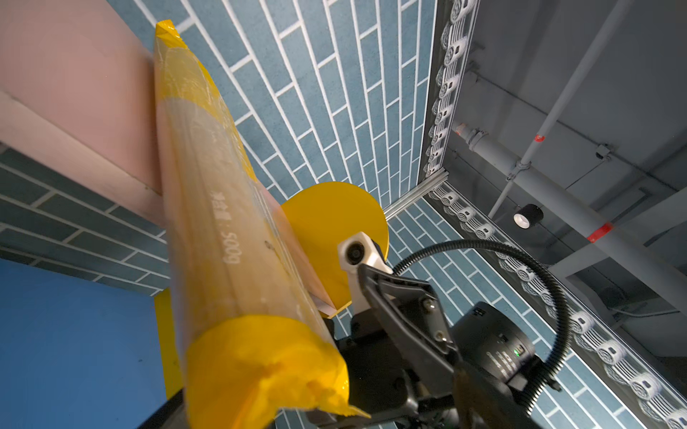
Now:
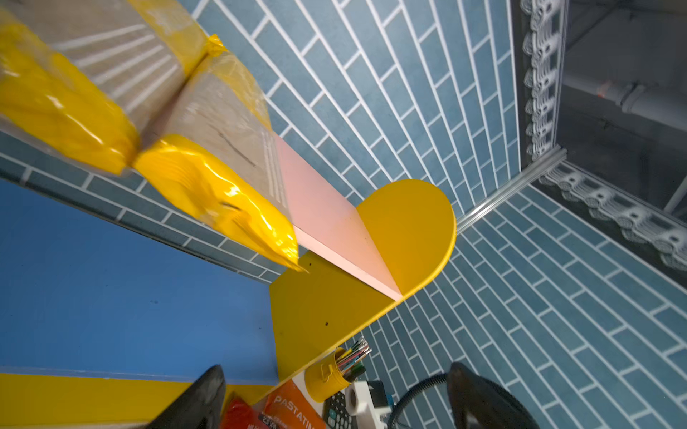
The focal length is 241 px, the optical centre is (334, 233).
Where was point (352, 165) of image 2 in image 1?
[275, 156]
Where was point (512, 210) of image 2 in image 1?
[408, 219]
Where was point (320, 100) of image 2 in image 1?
[245, 68]
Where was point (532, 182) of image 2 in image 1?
[424, 196]
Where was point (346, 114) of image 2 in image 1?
[275, 94]
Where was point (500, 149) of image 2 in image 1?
[407, 163]
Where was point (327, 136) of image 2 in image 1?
[250, 116]
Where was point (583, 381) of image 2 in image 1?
hidden
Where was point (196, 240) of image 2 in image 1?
[15, 233]
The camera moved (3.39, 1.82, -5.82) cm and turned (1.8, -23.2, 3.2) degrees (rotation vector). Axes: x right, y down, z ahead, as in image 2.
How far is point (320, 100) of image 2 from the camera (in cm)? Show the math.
Same point in image 1: (245, 68)
Lens distortion: small, but non-square pixels can throw off triangulation
Depth: about 43.8 cm
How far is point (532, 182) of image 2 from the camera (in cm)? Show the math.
Same point in image 1: (424, 196)
Lens distortion: small
Corrected for the turn = (424, 196) rotated by (-1.8, 23.2, -3.2) degrees = (560, 185)
Parallax in x = 560 - 532 = 28 px
Pixels from centre = 560 - 334 = 226 px
Depth = (focal length * move right - pixels from centre * move ahead) / parallax = (241 * 3.39 - 226 * (-5.82)) / 28 = (816.99 - (-1315.32)) / 28 = 2132.31 / 28 = 76.2 cm
